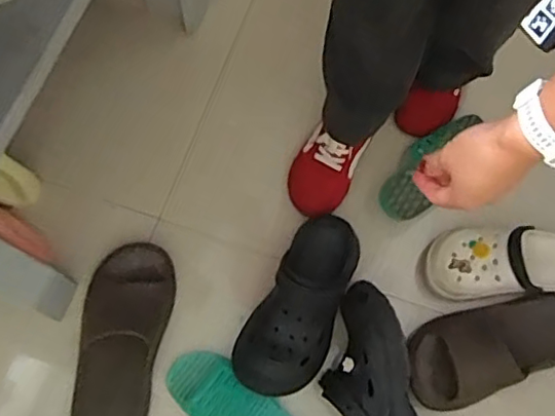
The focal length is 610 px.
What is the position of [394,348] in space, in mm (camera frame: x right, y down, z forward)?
(153, 180, 821)

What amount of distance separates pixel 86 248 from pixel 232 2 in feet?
1.613

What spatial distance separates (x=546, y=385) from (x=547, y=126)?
25.57 inches

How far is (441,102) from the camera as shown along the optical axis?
98.7cm

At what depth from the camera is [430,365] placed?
0.879 meters

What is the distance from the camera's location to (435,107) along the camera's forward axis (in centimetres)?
98.7

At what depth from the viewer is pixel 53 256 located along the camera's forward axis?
0.896 m

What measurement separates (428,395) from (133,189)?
526 mm

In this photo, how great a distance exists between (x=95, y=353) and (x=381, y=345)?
378 mm

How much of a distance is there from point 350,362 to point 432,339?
14.0 cm

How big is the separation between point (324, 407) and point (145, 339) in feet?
0.997

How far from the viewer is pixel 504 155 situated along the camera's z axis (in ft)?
1.491

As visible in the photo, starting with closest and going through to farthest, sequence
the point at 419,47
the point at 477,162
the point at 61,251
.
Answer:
the point at 477,162
the point at 419,47
the point at 61,251

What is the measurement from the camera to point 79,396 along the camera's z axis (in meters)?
0.838

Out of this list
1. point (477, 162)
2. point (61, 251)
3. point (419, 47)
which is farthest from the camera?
point (61, 251)

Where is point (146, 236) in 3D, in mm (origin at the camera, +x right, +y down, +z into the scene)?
(-199, 40, 945)

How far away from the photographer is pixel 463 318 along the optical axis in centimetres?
90.8

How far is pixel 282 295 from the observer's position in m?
0.845

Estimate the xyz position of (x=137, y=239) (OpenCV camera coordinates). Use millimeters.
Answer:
(-212, 45, 940)

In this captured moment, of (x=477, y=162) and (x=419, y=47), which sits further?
(x=419, y=47)

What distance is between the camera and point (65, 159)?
3.100 ft

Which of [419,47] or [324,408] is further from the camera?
[324,408]
